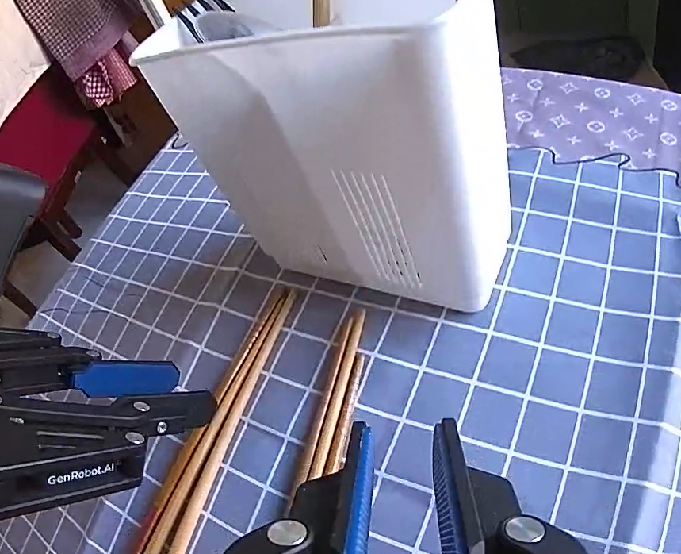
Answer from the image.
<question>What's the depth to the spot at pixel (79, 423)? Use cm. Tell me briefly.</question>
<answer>The spot at pixel (79, 423) is at a depth of 15.0cm.</answer>
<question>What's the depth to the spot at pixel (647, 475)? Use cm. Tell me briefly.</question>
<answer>The spot at pixel (647, 475) is at a depth of 16.3cm.</answer>
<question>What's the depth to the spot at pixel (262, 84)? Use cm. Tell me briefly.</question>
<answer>The spot at pixel (262, 84) is at a depth of 16.0cm.</answer>
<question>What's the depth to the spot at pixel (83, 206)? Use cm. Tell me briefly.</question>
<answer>The spot at pixel (83, 206) is at a depth of 190.9cm.</answer>
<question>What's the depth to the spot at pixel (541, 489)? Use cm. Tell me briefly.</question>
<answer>The spot at pixel (541, 489) is at a depth of 17.8cm.</answer>
